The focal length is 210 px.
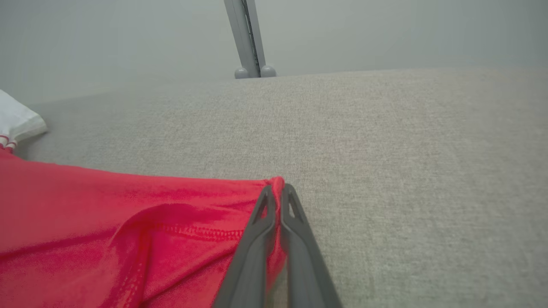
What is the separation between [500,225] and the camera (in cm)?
10.1

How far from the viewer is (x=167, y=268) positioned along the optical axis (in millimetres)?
104

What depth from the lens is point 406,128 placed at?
0.509ft

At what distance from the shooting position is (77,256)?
4.52 inches

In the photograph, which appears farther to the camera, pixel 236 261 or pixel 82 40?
pixel 82 40

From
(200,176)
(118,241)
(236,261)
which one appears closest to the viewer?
(236,261)

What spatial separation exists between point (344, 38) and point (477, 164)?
1.515ft

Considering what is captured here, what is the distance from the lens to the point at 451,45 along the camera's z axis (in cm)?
44.8

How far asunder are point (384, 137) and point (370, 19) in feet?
1.43

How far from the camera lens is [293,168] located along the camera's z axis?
0.464 ft

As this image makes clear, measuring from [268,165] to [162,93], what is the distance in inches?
7.68

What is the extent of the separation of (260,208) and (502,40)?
673 mm

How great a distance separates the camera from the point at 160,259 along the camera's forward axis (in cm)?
10.8

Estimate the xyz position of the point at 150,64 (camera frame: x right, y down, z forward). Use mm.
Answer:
(-350, -304, 594)

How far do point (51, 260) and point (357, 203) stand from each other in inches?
6.96

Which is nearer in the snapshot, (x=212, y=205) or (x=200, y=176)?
(x=212, y=205)

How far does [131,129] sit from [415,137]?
246mm

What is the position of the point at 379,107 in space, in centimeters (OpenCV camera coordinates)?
(9.0, -5.4, 17.8)

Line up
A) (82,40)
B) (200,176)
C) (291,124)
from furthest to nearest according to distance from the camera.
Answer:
(82,40)
(291,124)
(200,176)

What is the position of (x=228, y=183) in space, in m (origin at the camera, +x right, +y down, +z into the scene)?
(-0.028, 0.008, 0.131)

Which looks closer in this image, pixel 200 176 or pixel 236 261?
pixel 236 261

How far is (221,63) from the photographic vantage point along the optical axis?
22.30 inches

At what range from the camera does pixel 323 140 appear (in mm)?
157
